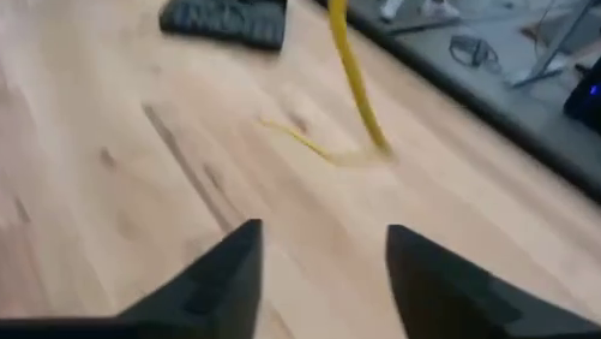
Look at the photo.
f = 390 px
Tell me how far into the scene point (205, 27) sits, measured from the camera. Looks like 19.1 in.
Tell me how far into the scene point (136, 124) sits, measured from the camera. Looks like 14.2 in.
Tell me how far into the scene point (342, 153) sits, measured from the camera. Looks like 15.4 in.
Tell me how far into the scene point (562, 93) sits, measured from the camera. Looks like 93.8 in.
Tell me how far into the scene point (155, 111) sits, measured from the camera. Looks like 14.9 in.
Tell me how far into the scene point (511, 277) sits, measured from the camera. Looks like 12.8 in.
